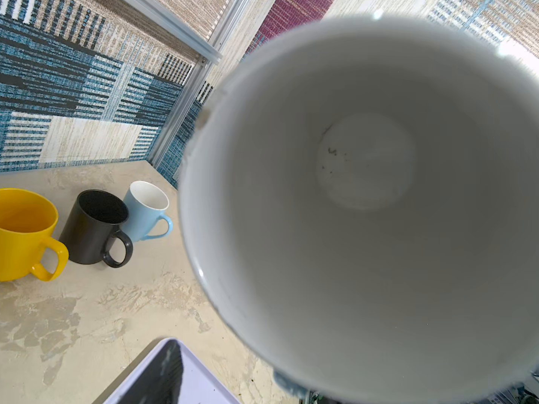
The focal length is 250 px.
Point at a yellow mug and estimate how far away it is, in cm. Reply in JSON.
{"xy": [10, 233], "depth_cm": 30.5}
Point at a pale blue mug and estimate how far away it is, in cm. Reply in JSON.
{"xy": [146, 210], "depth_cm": 49.0}
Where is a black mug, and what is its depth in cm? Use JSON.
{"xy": [96, 226], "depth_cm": 39.6}
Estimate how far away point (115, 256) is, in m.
0.49
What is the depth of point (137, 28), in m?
0.54
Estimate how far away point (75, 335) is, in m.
0.36
